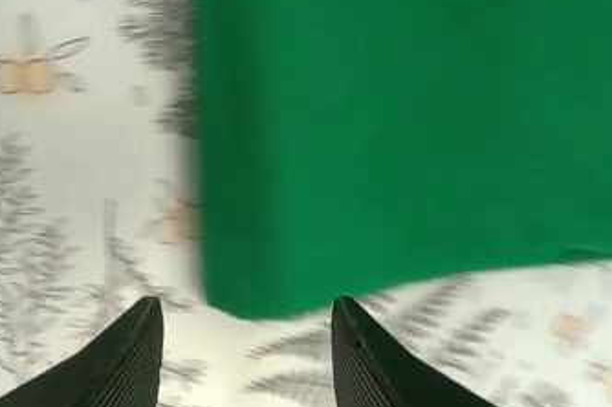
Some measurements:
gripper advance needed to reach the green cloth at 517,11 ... 10 cm
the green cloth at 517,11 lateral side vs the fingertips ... right
